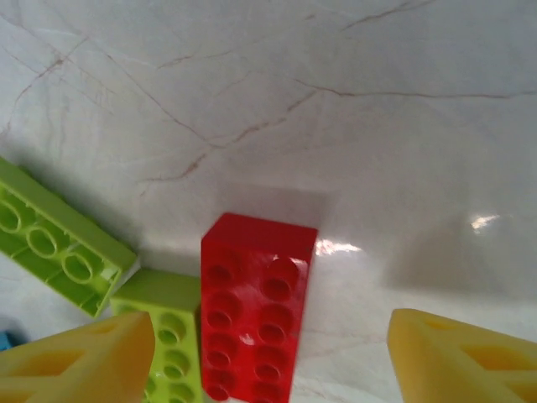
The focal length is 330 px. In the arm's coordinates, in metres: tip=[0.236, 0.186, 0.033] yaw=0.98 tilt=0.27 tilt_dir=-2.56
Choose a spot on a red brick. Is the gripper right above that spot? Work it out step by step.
Red brick: at (256, 306)
Where the gripper would land: (272, 319)
Offset right in the image ≈ -0.006 m
Offset up in the image ≈ 0.003 m
Image right, in the arm's axes = (cos(yaw), sin(yaw)) = (cos(0.98), sin(0.98)) = (0.557, 0.830)
Image up, in the arm's axes = (-sin(yaw), cos(yaw)) = (-0.830, 0.557)
Move = offset right * image right + offset up * image up = -0.006 * (0.557, 0.830) + 0.003 * (-0.830, 0.557) = (-0.006, -0.003) m
Goal = tip + move = (0.236, 0.186) + (-0.006, -0.003) = (0.230, 0.183) m
Distance to move = sqrt((-0.006)^2 + (-0.003)^2) = 0.007 m
Lined up (within 0.02 m)? 0.007 < 0.02, so yes
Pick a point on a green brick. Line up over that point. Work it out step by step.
Green brick: at (172, 337)
Where the gripper would land: (272, 319)
Offset right in the image ≈ -0.036 m
Offset up in the image ≈ -0.016 m
Image right, in the arm's axes = (cos(yaw), sin(yaw)) = (cos(0.98), sin(0.98)) = (0.557, 0.830)
Image up, in the arm's axes = (-sin(yaw), cos(yaw)) = (-0.830, 0.557)
Move = offset right * image right + offset up * image up = -0.036 * (0.557, 0.830) + (-0.016) * (-0.830, 0.557) = (-0.007, -0.039) m
Goal = tip + move = (0.236, 0.186) + (-0.007, -0.039) = (0.229, 0.147) m
Distance to move = sqrt((-0.007)^2 + (-0.039)^2) = 0.040 m
Lined up to begin with (within 0.02 m)? 0.040 >= 0.02, so no
